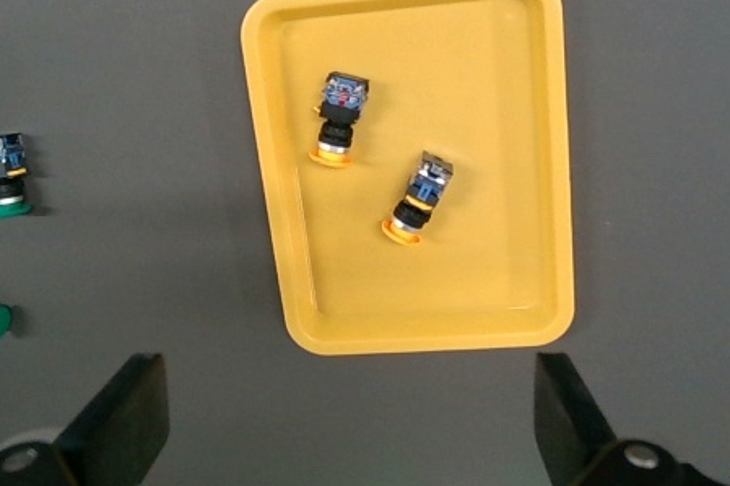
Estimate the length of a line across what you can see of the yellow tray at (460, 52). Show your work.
Physical size ≈ 26.4 cm
Edges: (262, 170), (567, 154)
Size in pixels = √((567 − 262)² + (170 − 154)²) = 305 px
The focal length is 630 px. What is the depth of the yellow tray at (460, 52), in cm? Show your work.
Distance = focal length × physical size / size in pixels = 630 × 26.4 / 305 = 54.5 cm
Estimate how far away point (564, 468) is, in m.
0.12
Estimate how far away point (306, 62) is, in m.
0.56
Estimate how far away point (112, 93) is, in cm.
58.5
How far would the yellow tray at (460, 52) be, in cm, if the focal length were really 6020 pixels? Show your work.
Distance = focal length × physical size / size in pixels = 6020 × 26.4 / 305 = 521.1 cm
